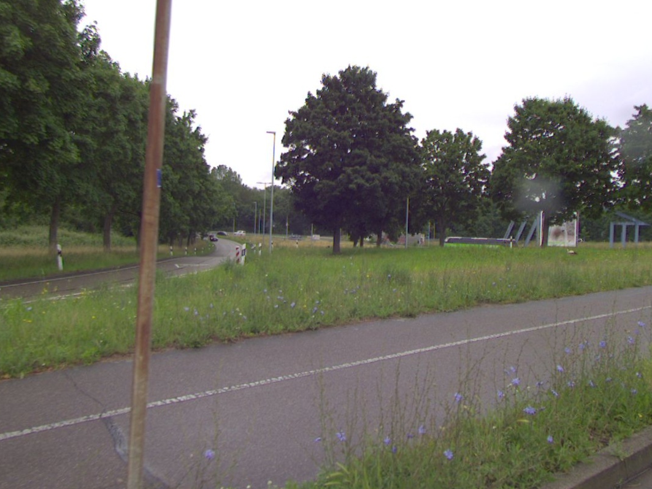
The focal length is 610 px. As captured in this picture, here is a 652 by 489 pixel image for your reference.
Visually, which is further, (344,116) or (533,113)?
(533,113)

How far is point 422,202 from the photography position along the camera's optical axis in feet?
210

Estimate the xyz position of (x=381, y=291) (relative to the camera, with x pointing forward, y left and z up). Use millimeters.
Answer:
(10530, -948, -779)

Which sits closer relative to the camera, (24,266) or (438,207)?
(24,266)

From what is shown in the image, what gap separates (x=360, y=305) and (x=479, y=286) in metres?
4.17

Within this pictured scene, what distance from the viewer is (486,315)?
8.99 meters

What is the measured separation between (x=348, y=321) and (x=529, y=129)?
53219 millimetres

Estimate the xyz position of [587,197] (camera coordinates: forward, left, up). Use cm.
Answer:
(5614, -2372, 411)

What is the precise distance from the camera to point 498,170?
2165 inches

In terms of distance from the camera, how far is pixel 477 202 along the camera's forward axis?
64262 mm

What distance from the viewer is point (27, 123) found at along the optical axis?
60.0ft

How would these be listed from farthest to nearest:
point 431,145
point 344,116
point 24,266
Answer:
point 431,145 > point 344,116 > point 24,266

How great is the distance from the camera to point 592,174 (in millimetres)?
54067

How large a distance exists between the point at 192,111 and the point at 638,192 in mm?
39961

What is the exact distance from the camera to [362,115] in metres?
47.1

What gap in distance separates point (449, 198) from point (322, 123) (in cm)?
2383

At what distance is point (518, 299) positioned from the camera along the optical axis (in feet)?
35.5

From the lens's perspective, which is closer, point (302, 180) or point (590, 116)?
point (302, 180)

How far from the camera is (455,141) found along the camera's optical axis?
61.3 metres

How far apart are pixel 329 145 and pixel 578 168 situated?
2182 centimetres

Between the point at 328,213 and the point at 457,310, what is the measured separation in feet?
128

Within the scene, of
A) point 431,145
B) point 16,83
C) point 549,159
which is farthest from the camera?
point 431,145

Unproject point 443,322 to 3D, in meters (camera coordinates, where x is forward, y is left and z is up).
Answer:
(8.35, -1.58, -1.01)
